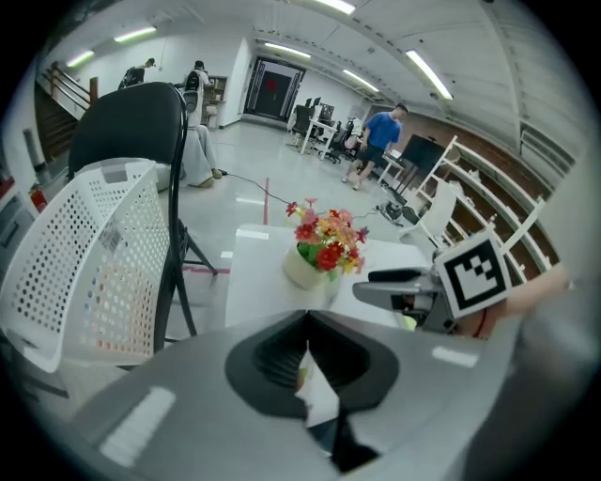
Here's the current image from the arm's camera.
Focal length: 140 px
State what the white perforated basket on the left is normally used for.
It is normally used for holding or carrying items such as laundry.
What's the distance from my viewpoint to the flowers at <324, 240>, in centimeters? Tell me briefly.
22.8 cm or so.
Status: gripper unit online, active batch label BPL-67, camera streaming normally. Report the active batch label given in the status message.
BPL-67
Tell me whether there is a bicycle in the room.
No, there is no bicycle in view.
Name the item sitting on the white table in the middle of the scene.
A pot of colourful flowers
